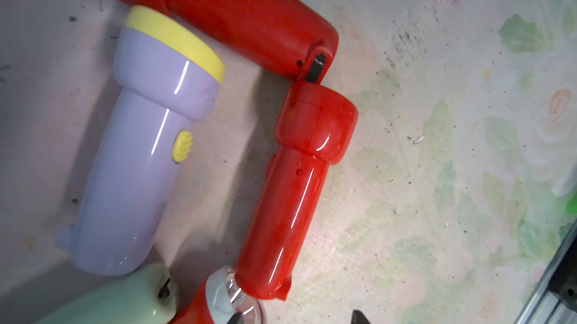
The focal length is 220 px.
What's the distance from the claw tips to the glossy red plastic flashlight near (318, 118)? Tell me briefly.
Around 8.9 centimetres to the glossy red plastic flashlight near (318, 118).
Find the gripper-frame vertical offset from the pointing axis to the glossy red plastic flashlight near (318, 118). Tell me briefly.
Shift 6.8 centimetres up.
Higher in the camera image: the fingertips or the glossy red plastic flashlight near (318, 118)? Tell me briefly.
In the camera image, the glossy red plastic flashlight near (318, 118) appears higher than the fingertips.
